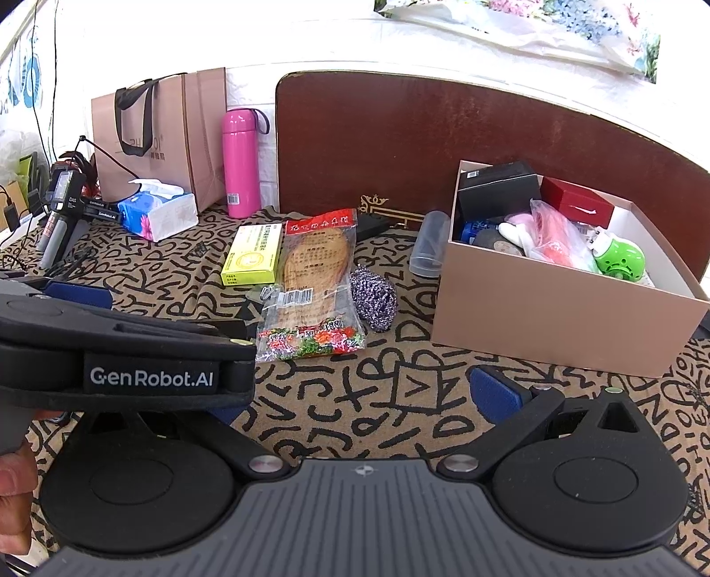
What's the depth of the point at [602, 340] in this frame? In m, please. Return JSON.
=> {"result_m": 0.266}
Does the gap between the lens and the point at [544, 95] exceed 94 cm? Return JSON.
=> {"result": false}
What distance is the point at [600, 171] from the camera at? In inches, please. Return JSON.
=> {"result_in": 15.8}
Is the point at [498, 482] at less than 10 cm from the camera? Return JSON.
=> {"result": true}
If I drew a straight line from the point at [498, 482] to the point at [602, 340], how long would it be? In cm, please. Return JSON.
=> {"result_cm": 30.4}
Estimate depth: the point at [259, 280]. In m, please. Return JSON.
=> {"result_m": 0.391}
